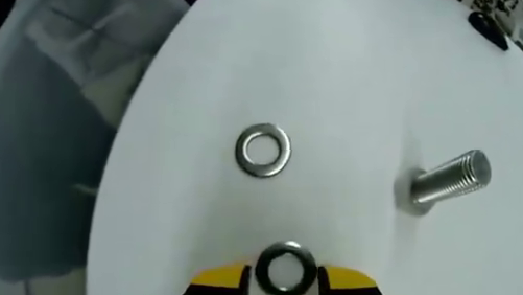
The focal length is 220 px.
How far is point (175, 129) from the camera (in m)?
0.147
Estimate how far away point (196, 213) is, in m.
0.131
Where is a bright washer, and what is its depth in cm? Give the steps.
Position in the image: (244, 149)
Edge pixels: (238, 137), (287, 162)
Apparent span = sqrt((287 - 238)**2 + (162 - 137)**2) = 55 px
Real span ~ 3.6 cm
Depth = focal length * real span / apparent span = 220 * 3.6 / 55 = 14.4 cm
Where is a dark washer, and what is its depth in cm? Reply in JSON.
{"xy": [285, 249], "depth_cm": 12.4}
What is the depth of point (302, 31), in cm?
17.1
